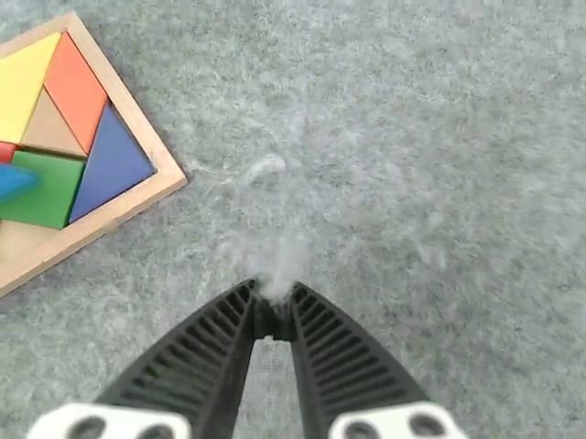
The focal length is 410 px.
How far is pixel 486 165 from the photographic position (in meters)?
0.240

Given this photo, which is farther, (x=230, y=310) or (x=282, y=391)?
(x=282, y=391)

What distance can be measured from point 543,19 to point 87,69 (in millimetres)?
285

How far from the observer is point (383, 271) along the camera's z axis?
0.220 m

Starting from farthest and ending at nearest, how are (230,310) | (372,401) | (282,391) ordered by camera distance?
(282,391) → (230,310) → (372,401)

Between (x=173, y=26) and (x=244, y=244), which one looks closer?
(x=244, y=244)

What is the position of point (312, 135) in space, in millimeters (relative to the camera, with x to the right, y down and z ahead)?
(6, -49, 238)

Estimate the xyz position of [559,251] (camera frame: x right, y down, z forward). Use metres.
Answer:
(0.143, 0.017, 0.229)

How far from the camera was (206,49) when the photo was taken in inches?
9.78

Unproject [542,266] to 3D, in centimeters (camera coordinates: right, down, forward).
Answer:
(13.1, 2.5, 22.6)

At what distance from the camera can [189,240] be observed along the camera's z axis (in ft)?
0.713

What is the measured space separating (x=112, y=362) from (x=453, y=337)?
17.0 centimetres

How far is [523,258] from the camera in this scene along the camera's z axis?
22.7cm

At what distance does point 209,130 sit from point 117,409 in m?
0.181

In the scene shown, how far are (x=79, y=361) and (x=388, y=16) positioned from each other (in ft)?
0.865

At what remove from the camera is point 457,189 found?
0.235 metres

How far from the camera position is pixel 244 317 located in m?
0.113

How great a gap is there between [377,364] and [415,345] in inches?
5.07

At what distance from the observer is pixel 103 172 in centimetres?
21.5

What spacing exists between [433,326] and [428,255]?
0.037 meters

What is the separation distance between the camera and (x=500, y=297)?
0.220 metres

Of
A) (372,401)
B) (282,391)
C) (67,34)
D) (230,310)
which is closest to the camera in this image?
(372,401)

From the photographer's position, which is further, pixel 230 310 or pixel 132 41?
pixel 132 41
